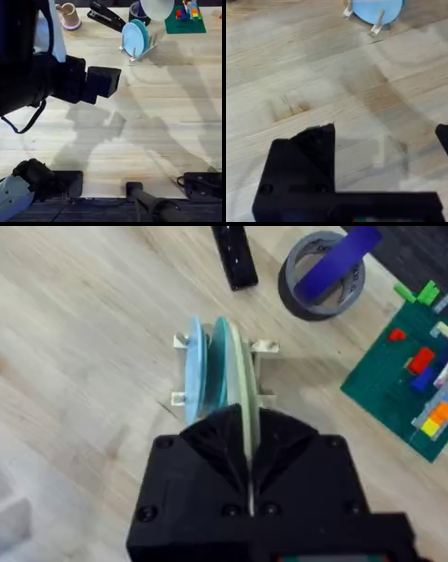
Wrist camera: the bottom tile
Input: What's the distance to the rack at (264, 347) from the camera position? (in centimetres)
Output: 40.7
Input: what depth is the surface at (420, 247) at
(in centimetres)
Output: 130.5
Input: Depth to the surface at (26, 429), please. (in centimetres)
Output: 42.0
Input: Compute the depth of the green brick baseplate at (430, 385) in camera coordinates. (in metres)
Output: 0.426
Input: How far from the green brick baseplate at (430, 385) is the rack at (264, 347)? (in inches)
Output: 8.8
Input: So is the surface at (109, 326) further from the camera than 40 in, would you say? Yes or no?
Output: no
